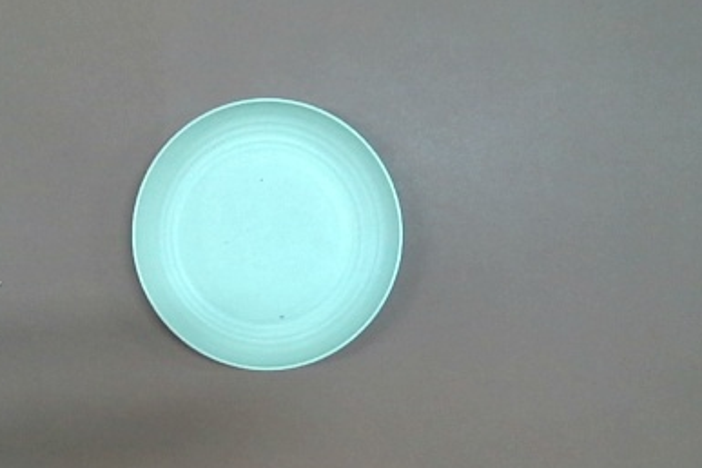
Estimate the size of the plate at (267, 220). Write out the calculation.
True size ≈ 22.6 cm
Edges: (267, 98), (267, 369)
Size in pixels = 369 − 98 = 271 px
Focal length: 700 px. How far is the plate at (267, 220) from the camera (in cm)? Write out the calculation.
Depth = focal length × true size ÷ size in pixels = 700 × 22.6 ÷ 271 = 58.4 cm
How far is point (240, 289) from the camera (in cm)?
60.7
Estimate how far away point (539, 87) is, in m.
0.585
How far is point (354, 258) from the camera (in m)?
0.601
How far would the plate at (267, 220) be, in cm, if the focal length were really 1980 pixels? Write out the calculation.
Depth = focal length × true size ÷ size in pixels = 1980 × 22.6 ÷ 271 = 165.1 cm
